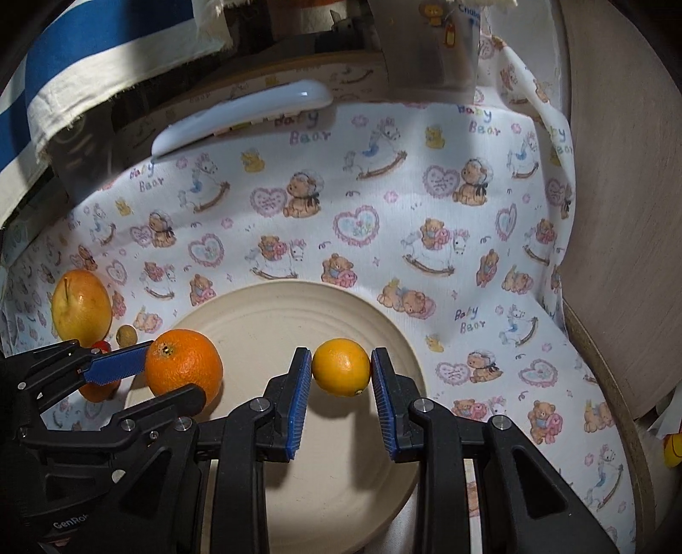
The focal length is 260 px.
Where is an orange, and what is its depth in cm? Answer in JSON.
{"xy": [342, 370], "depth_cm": 11.1}
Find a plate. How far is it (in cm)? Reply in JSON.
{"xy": [342, 489], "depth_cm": 10.3}
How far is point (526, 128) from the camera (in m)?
0.146
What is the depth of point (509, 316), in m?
0.212
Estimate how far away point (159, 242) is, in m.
0.195
